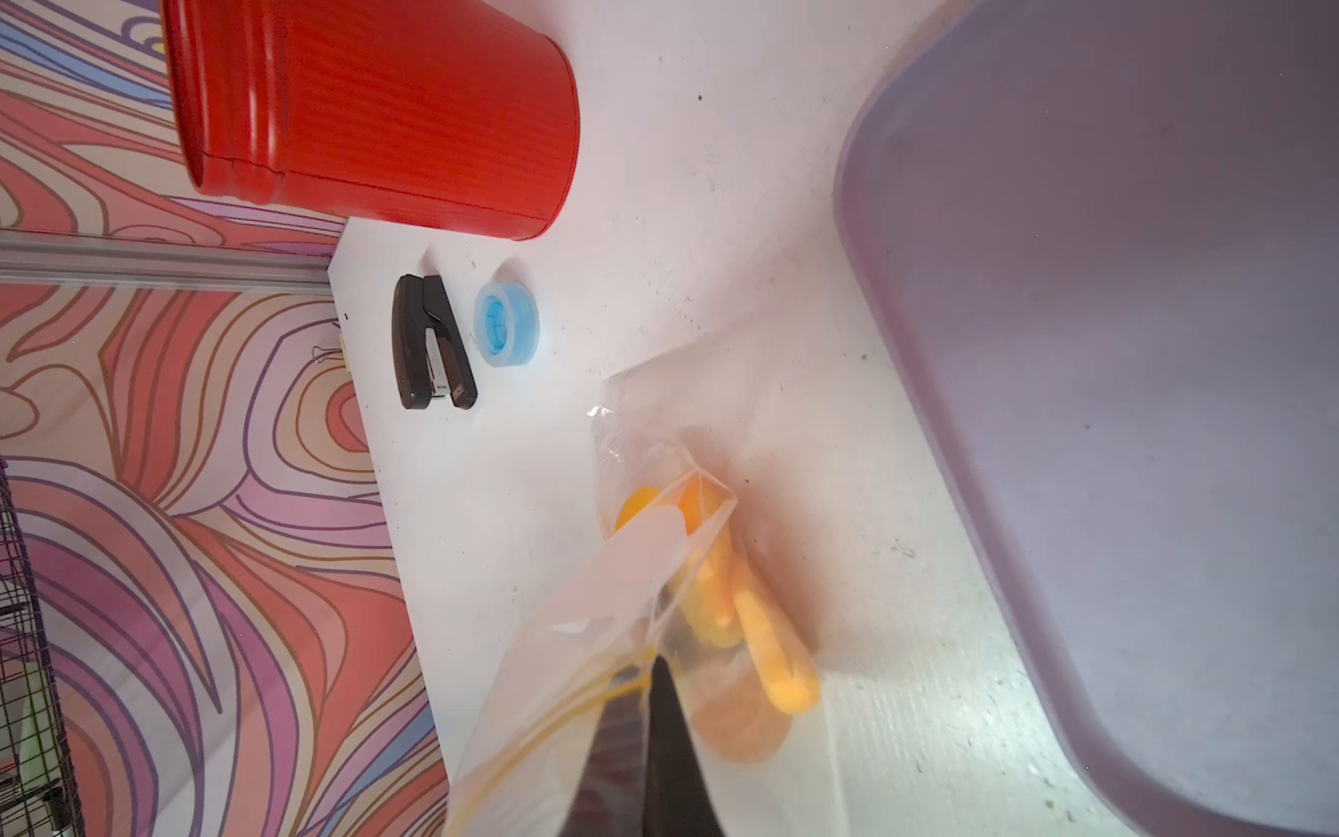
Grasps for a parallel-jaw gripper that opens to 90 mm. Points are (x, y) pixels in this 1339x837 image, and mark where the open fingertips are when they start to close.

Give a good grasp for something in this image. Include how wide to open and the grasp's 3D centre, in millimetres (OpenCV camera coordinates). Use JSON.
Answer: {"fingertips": [[488, 278], [544, 370]], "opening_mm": 86, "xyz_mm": [-92, -61, 320]}

